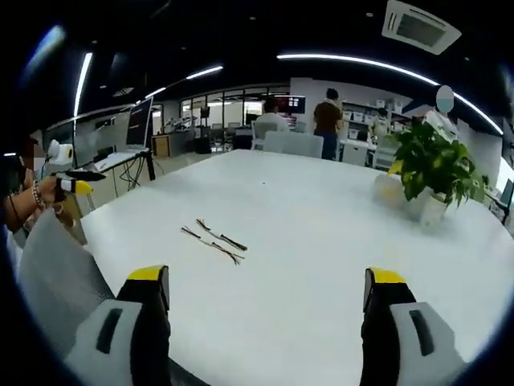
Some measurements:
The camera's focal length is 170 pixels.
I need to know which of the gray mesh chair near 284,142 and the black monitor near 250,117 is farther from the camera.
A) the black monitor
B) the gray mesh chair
A
